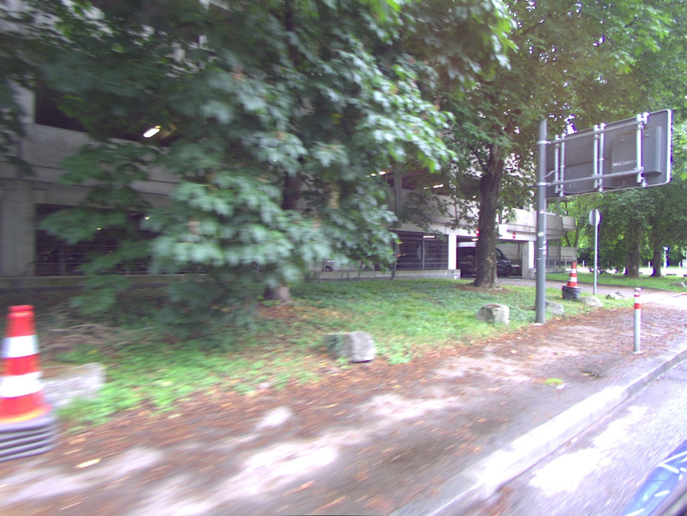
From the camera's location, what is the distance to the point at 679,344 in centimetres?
731

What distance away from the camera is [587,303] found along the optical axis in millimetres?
12120

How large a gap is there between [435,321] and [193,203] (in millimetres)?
5216

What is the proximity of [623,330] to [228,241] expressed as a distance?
8.05 metres

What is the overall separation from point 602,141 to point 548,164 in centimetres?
121

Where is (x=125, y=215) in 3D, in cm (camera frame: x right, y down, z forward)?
(-278, -53, 534)

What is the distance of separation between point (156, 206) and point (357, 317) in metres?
4.07

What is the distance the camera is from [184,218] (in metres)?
4.16

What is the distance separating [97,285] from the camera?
17.8 ft

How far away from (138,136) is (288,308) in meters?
3.60

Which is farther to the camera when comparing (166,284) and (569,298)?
(569,298)

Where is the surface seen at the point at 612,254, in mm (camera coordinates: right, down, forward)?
(17979, -223, 29094)

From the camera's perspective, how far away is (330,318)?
7286mm

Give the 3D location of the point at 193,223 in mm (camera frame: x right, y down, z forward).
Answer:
(-1419, -309, 3985)

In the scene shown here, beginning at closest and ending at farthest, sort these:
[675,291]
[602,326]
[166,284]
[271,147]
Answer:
[271,147], [166,284], [602,326], [675,291]

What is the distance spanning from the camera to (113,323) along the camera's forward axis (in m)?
6.02

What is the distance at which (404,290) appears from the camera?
494 inches

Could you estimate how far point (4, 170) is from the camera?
27.7ft

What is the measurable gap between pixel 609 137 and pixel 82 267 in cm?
950

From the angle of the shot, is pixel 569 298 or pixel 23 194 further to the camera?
pixel 569 298

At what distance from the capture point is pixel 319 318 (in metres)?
7.18

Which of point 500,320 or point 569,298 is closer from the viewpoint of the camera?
point 500,320

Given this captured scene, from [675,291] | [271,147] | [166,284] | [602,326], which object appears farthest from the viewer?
[675,291]
